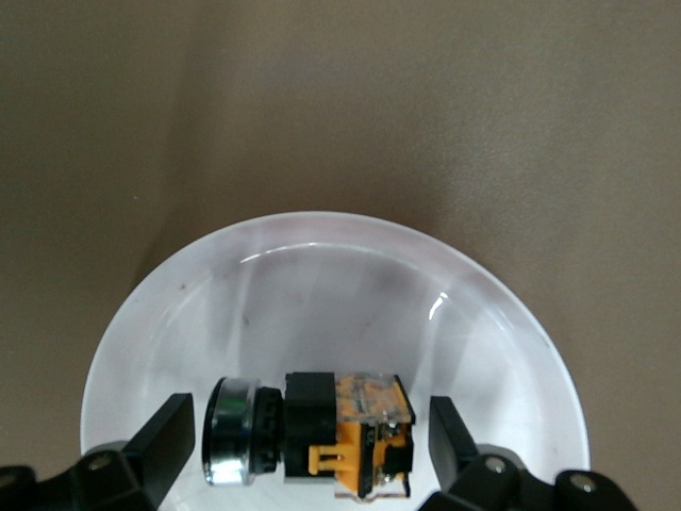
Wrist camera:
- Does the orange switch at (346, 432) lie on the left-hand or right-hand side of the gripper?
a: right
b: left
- a
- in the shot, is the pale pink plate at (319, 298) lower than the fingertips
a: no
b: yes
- a
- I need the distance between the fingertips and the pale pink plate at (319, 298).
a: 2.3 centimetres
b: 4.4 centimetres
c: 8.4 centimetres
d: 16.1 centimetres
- b
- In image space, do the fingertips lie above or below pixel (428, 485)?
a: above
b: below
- a
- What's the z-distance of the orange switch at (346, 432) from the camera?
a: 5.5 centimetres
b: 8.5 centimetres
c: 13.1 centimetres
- c
